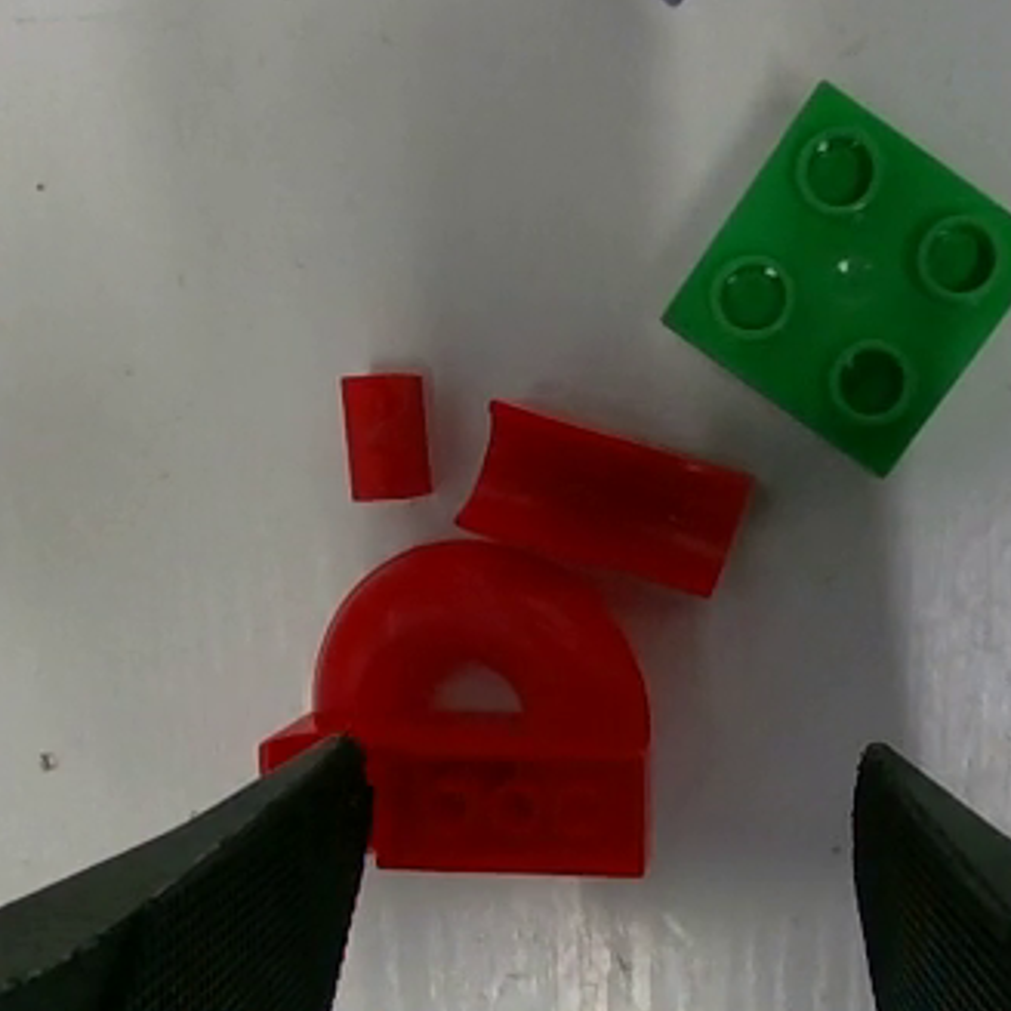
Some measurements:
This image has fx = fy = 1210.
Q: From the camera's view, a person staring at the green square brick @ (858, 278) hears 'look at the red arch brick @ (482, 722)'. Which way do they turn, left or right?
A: left
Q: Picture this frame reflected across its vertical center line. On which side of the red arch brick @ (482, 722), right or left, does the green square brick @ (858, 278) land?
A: left
